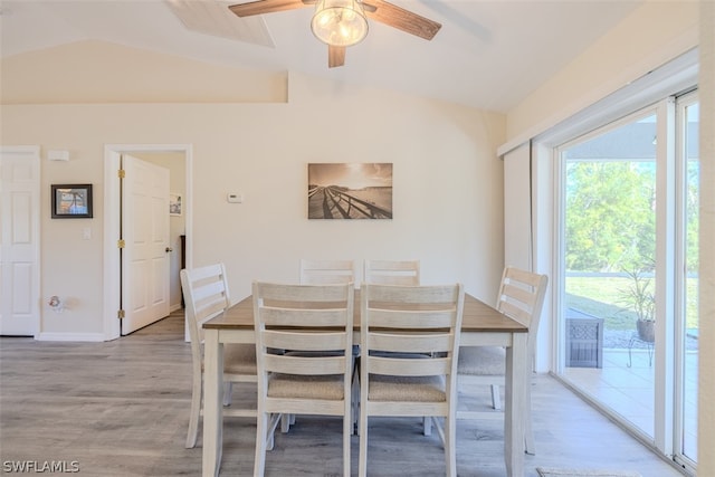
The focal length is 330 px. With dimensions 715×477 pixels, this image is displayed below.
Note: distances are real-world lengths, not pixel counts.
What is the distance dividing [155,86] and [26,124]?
4.47ft

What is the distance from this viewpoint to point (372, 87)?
3.26m

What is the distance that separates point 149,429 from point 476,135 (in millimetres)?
3514

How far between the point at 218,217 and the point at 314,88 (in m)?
1.62

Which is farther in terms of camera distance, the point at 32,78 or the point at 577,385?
the point at 32,78

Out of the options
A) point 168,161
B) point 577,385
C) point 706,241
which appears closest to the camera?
point 706,241

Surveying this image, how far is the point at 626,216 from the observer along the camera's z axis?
207 centimetres

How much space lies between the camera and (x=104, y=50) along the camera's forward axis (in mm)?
3414

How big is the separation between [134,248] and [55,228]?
73 centimetres

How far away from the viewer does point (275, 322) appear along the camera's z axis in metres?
1.37

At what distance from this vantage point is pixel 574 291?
255cm

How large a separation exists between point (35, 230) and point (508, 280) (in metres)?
4.52

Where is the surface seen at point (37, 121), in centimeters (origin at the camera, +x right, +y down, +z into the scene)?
(-329, -120, 335)

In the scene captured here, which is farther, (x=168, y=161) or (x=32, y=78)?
(x=168, y=161)

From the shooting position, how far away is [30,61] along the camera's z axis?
135 inches

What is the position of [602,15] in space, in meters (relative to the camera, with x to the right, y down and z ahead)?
(1.34, -1.22, 1.79)

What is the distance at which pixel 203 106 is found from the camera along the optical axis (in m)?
3.32

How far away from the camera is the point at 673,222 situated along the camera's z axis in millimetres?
1649

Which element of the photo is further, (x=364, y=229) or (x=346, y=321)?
(x=364, y=229)

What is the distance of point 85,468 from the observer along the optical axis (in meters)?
1.59

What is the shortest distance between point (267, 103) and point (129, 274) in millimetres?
2371

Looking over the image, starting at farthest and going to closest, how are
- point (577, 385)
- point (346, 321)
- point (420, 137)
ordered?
point (420, 137), point (577, 385), point (346, 321)

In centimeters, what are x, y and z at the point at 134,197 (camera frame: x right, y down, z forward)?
(-249, -46, 365)
